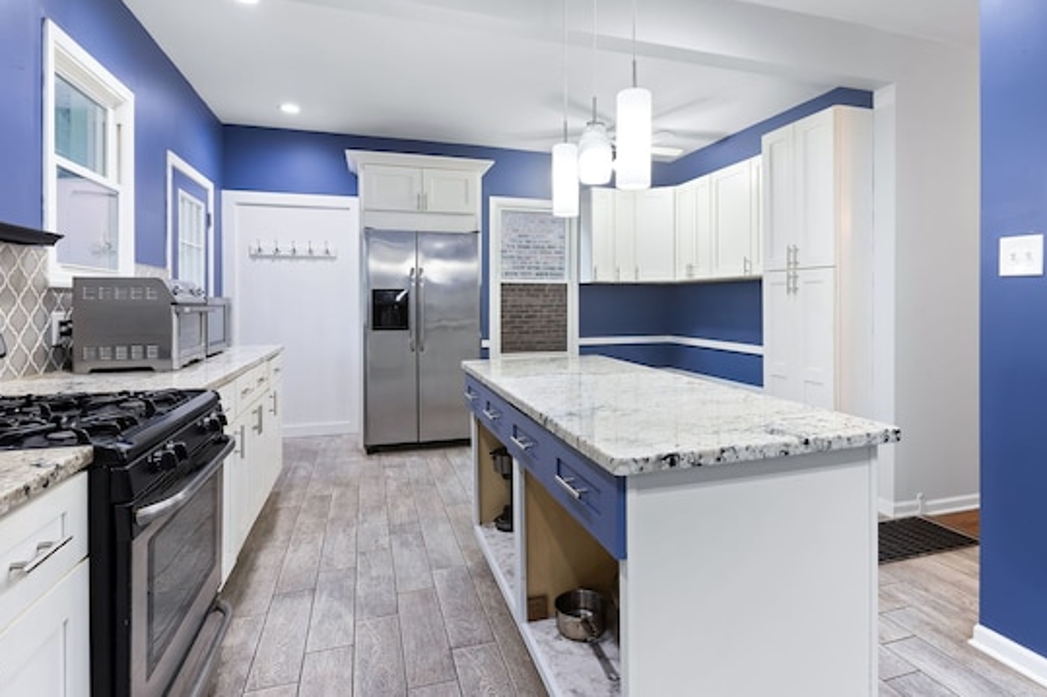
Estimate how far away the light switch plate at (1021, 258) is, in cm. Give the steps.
Edges: (998, 255), (1044, 255)
Actual size ~ 14.8 cm
Apparent size = 1044 - 998 = 46 px
Focal length ~ 560 px
Distance = focal length * actual size / apparent size = 560 * 14.8 / 46 = 180.2 cm
